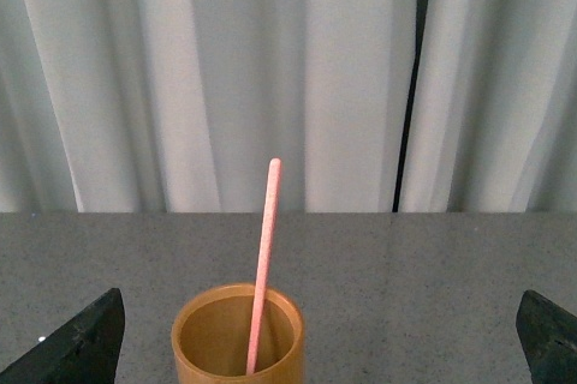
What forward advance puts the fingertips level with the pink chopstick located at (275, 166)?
roughly 7.9 in
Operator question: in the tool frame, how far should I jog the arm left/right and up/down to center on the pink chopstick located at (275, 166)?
0.2 in to the left, 2.7 in down
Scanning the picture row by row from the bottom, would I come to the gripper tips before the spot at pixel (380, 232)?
yes
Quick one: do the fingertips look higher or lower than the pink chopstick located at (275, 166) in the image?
lower
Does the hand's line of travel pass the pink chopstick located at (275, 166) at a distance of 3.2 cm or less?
no
